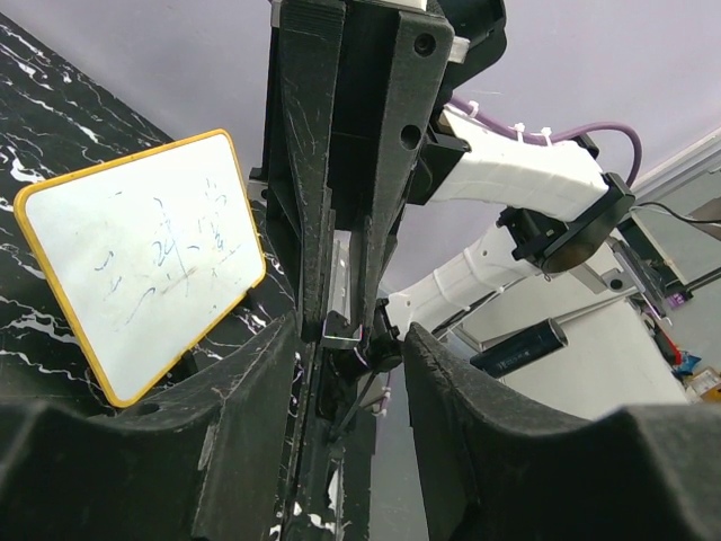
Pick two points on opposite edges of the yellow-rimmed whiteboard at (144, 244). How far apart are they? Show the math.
Physical span ≈ 21.0 cm
Opposite edges: (117, 159), (181, 357)
Span in pixels = √((181 − 117)² + (357 − 159)²) = 208 px
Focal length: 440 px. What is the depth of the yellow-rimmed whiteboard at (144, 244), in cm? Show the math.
Depth = focal length × physical span ÷ span in pixels = 440 × 21.0 ÷ 208 = 44.4 cm
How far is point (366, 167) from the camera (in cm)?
19.9
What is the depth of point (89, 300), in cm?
37.5
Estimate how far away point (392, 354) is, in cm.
59.4
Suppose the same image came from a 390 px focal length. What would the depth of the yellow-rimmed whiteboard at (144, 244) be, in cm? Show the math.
Depth = focal length × physical span ÷ span in pixels = 390 × 21.0 ÷ 208 = 39.4 cm
